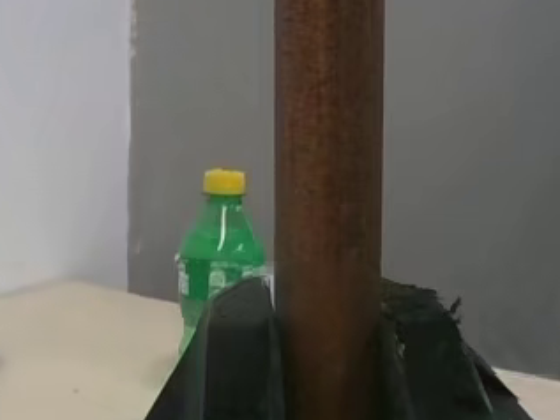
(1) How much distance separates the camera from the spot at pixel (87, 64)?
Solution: That's 78.2 centimetres.
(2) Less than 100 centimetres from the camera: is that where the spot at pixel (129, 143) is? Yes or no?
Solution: Yes
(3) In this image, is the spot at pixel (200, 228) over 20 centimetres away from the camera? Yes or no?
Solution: Yes
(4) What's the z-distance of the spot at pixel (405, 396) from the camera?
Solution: 6.6 centimetres or so.
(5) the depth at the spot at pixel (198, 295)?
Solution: I'd say 44.8 centimetres.
